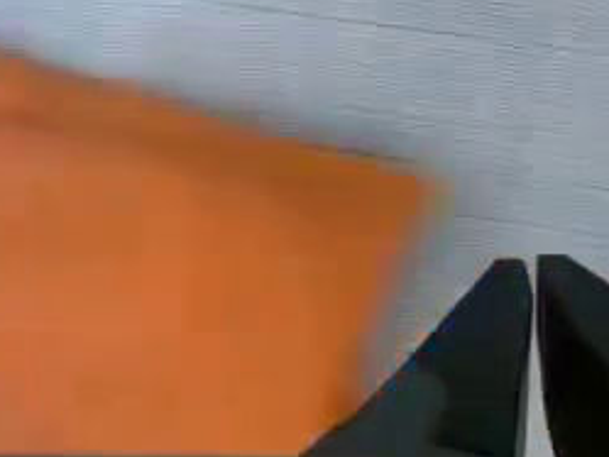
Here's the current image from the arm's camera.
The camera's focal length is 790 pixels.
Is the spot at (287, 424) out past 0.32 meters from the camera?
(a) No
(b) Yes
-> a
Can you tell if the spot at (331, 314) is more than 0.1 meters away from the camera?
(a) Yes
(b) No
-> a
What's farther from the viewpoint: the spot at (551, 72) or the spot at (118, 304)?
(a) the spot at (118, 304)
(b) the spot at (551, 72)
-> a
